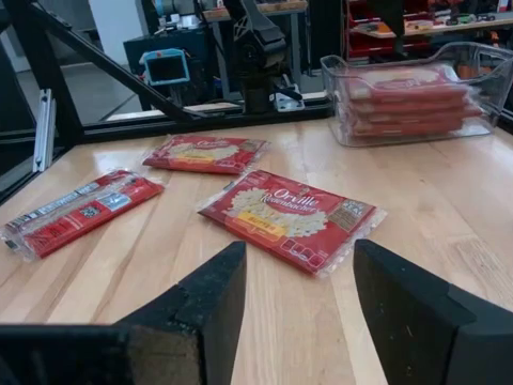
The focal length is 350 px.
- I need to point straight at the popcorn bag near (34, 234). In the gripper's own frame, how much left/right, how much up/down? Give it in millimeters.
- Go 260 millimeters left and 115 millimeters down.
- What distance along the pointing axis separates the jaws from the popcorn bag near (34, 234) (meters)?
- The popcorn bag near (34, 234): 0.233 meters.
